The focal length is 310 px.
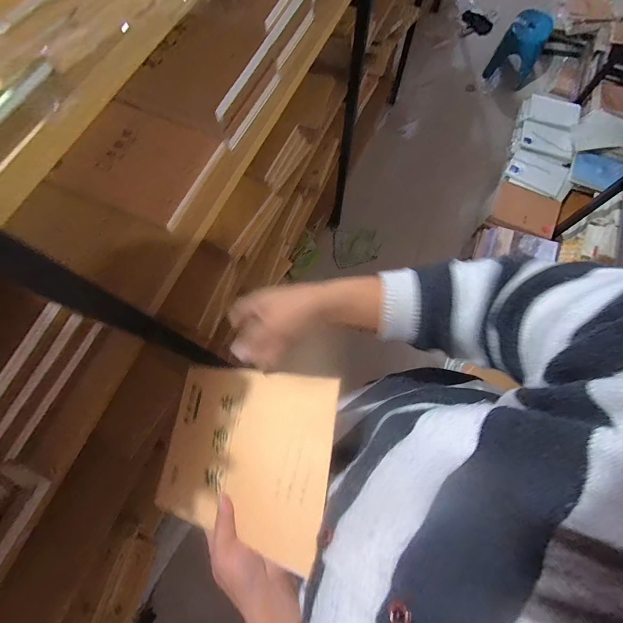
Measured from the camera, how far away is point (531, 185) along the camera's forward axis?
1356 millimetres

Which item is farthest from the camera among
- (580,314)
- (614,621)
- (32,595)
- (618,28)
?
(618,28)

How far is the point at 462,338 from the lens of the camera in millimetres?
340

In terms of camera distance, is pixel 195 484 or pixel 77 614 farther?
pixel 77 614

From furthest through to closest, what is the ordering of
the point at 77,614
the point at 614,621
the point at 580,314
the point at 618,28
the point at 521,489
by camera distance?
1. the point at 618,28
2. the point at 77,614
3. the point at 580,314
4. the point at 521,489
5. the point at 614,621

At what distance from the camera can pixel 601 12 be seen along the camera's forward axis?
155.9 cm

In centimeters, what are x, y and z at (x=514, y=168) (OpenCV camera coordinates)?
(89.3, -62.6, 137.8)

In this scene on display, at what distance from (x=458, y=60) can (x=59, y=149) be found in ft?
7.89

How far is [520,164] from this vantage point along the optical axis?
1.38m

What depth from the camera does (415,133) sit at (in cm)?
174.5

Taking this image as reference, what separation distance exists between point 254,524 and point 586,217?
1571 millimetres

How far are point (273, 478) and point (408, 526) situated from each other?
18.0 centimetres

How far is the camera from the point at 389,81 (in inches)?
62.44

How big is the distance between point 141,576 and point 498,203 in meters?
1.78

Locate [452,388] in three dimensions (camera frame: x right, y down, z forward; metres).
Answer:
(0.186, 0.102, 0.415)

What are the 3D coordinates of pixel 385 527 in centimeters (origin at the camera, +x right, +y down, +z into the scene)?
(5.0, 14.5, 21.1)

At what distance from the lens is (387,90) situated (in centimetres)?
163.9

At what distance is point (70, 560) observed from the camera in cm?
62.1

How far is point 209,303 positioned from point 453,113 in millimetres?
1729

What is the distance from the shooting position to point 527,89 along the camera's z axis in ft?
5.51

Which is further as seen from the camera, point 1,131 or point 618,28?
point 618,28

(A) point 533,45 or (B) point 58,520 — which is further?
(A) point 533,45

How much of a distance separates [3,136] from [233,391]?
1.036 ft
